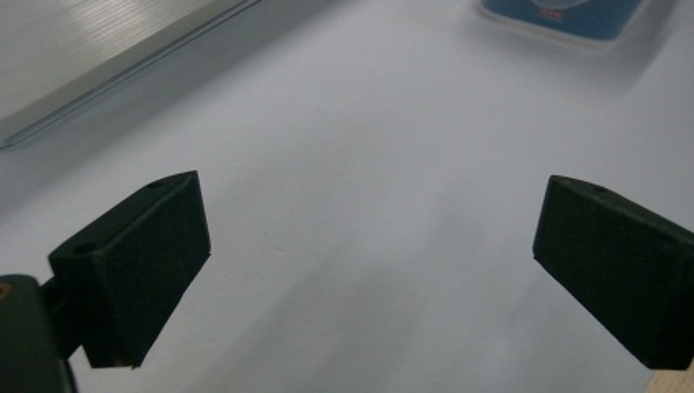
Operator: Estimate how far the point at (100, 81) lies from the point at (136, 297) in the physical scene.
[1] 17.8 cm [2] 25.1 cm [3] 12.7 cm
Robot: 1
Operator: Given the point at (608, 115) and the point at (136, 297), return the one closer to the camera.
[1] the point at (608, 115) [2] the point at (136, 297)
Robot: 2
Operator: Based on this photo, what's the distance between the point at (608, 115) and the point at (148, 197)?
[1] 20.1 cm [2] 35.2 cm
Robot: 1
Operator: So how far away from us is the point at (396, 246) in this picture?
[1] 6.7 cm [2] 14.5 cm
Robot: 2
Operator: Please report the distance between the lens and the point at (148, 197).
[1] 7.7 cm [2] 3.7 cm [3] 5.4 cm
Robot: 1
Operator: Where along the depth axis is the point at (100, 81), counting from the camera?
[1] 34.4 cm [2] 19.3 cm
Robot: 2
